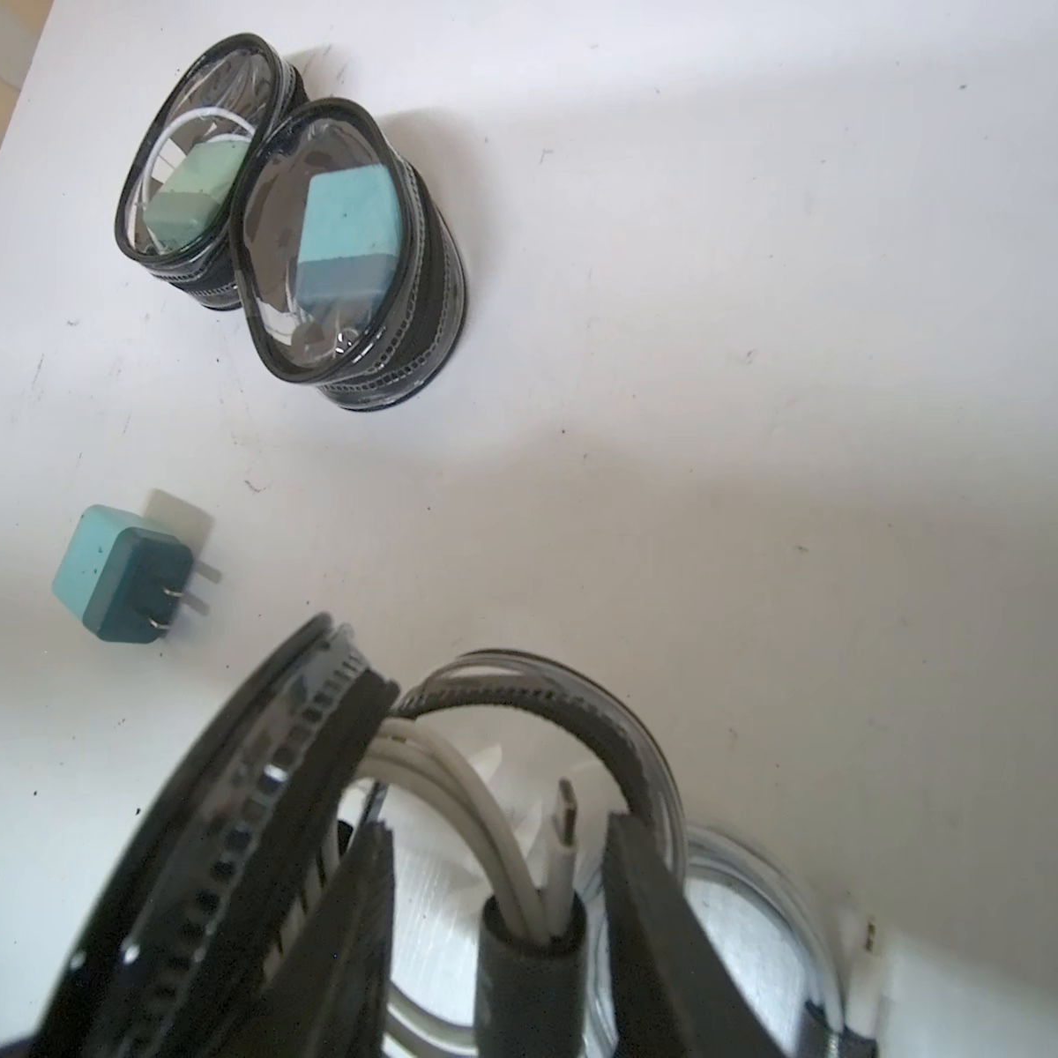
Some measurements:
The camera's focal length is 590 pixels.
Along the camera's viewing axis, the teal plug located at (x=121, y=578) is 22.7 centimeters out.
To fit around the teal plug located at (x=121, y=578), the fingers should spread 4.7 centimeters.
